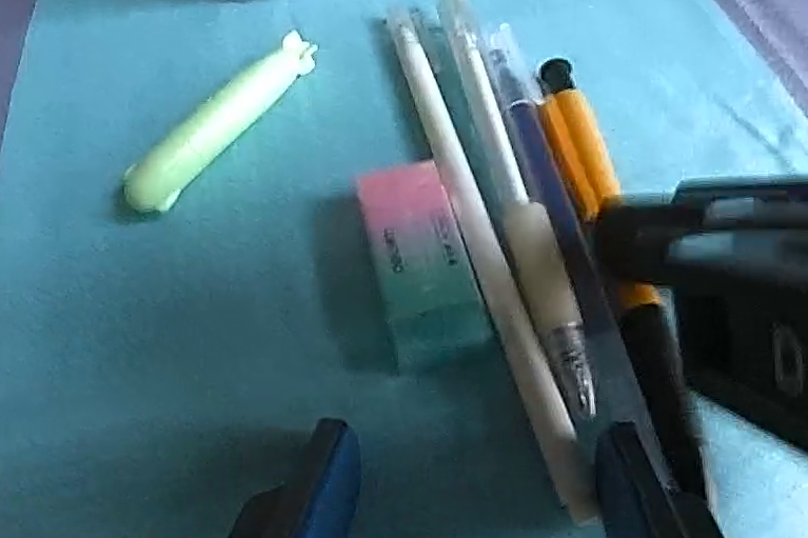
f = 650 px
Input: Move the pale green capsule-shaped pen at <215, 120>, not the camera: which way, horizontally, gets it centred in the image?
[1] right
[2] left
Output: [1]
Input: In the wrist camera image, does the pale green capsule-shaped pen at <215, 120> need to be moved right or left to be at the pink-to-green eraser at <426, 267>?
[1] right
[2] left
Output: [1]
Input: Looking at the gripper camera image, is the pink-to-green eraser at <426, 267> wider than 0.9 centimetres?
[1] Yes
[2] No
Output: [1]
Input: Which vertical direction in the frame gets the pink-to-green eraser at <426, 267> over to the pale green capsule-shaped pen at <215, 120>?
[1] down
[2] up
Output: [2]
